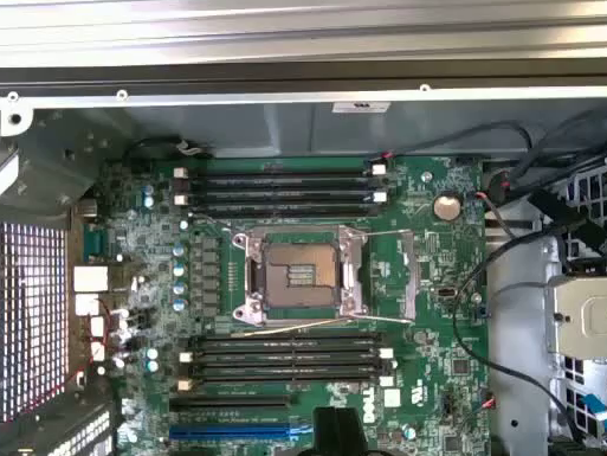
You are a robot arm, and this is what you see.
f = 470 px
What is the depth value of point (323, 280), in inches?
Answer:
14.1
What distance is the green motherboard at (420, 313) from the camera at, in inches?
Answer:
14.1
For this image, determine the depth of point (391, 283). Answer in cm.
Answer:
36.0
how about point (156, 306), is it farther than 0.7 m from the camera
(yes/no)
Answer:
No
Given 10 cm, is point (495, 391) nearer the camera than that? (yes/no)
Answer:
No
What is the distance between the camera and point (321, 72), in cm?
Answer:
21.3
